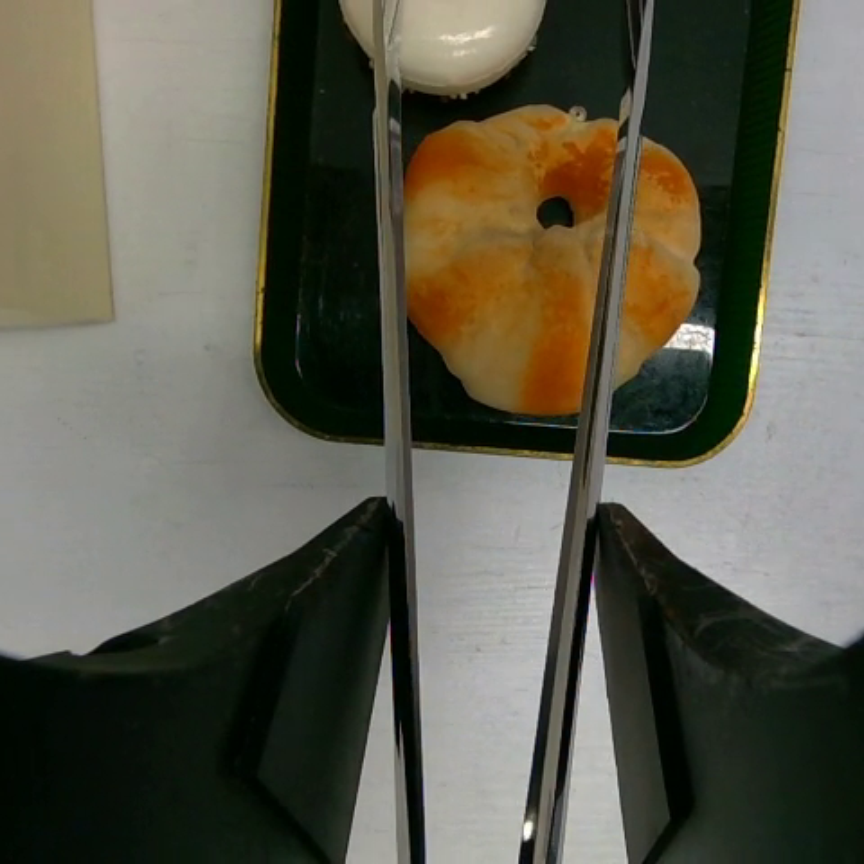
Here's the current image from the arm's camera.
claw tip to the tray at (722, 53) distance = 221mm
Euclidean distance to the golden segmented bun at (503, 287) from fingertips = 100mm
